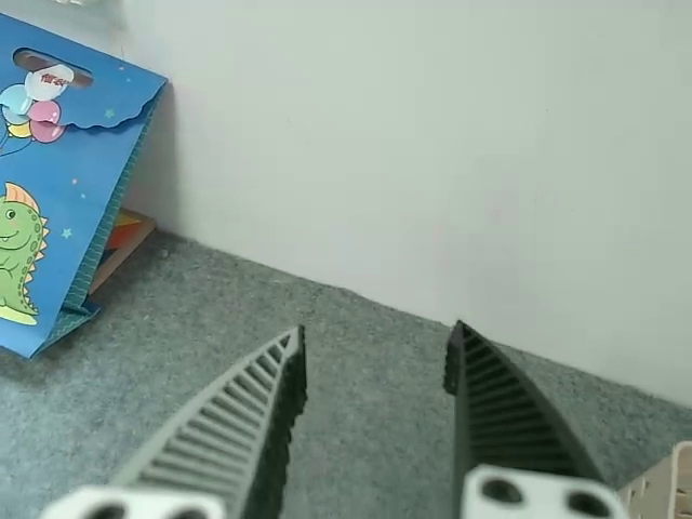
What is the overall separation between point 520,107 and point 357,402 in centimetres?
29.0

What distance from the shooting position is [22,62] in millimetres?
425

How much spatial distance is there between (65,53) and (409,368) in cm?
43.3

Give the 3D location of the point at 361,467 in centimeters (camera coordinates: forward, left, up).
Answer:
(41.4, -1.5, -17.6)

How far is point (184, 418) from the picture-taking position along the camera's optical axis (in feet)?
0.308

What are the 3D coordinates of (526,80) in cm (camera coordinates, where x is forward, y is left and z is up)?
(36.2, -13.5, 13.3)

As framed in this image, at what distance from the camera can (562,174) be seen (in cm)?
40.0

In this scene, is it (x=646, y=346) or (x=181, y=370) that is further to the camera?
(x=646, y=346)

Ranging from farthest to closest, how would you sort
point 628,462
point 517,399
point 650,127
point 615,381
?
1. point 615,381
2. point 628,462
3. point 650,127
4. point 517,399

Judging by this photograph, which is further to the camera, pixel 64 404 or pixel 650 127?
pixel 64 404

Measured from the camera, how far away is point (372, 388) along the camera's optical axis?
1.540ft

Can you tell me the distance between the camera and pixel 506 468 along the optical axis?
82mm

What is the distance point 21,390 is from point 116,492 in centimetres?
41.9

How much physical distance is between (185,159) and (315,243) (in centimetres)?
15.8

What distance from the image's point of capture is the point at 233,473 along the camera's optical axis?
82 millimetres

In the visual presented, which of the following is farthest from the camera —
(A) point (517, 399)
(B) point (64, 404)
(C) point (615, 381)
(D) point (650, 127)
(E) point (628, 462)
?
(C) point (615, 381)

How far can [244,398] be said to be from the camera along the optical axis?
10.0 cm

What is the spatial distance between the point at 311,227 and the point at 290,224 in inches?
0.94

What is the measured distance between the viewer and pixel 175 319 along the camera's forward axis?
0.488 metres

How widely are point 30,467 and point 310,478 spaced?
0.704 feet

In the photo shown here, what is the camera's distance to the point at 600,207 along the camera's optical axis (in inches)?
16.11

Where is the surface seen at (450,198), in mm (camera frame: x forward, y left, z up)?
(442, -97, 56)

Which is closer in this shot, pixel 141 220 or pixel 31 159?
pixel 31 159
